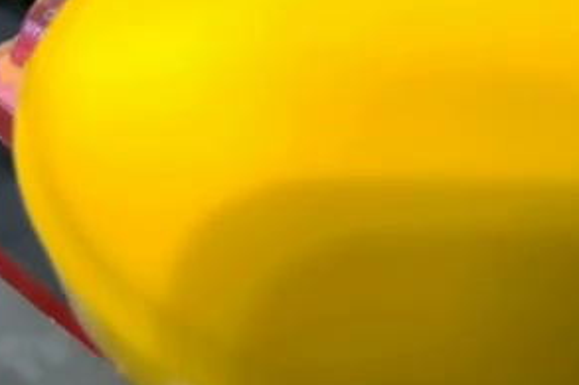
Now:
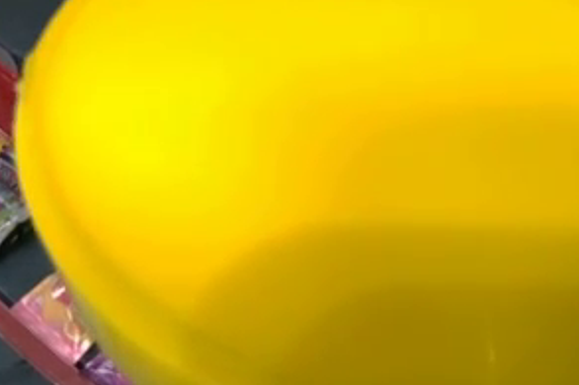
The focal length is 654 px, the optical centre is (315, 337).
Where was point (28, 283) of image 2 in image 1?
out of view
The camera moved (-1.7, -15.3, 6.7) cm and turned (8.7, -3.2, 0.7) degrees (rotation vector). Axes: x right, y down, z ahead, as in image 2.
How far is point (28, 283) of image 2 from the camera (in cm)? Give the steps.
Match in image 1: out of view, so can't triangulate
Depth by eye ≈ 77.5 cm
